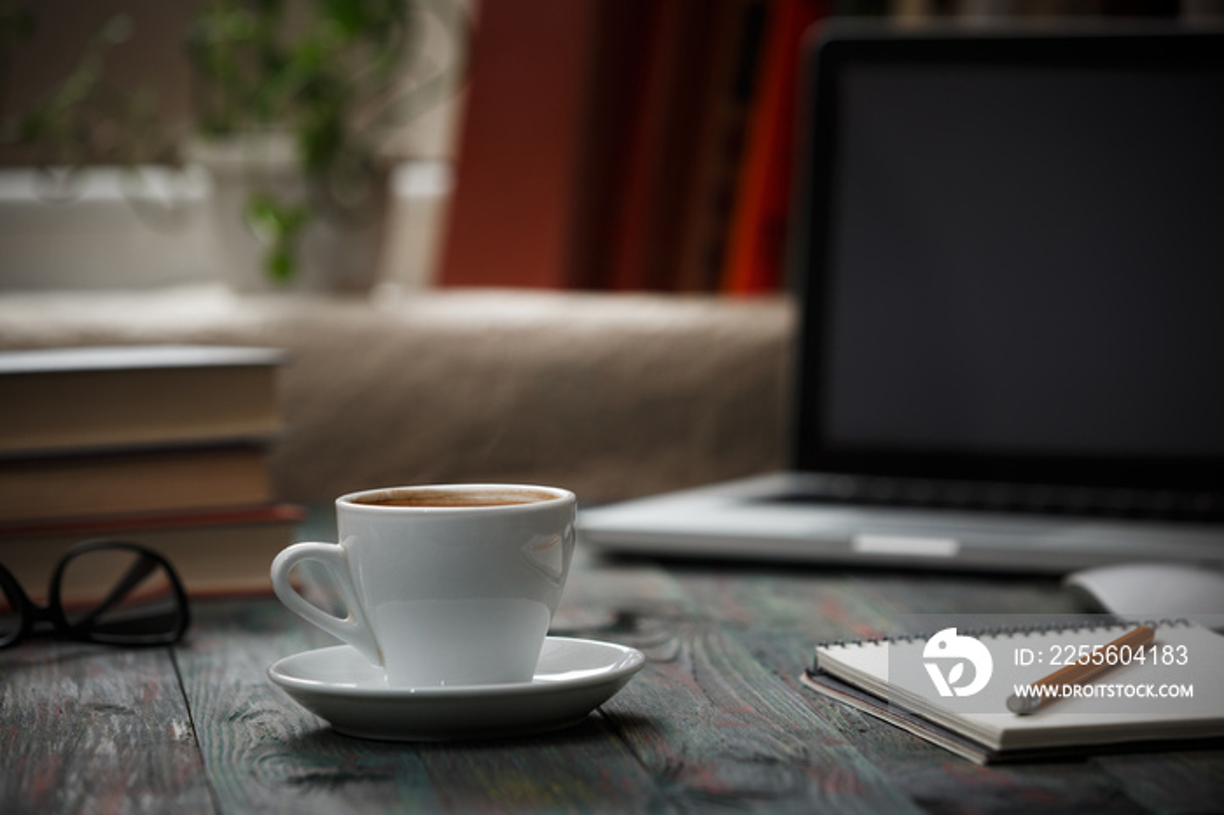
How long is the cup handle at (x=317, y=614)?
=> 55 millimeters.
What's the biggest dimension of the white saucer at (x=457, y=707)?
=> 128 millimeters.
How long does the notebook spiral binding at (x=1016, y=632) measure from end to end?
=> 148 millimeters.
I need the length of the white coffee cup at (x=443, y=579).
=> 104 millimeters.
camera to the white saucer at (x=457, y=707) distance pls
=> 748 millimeters.
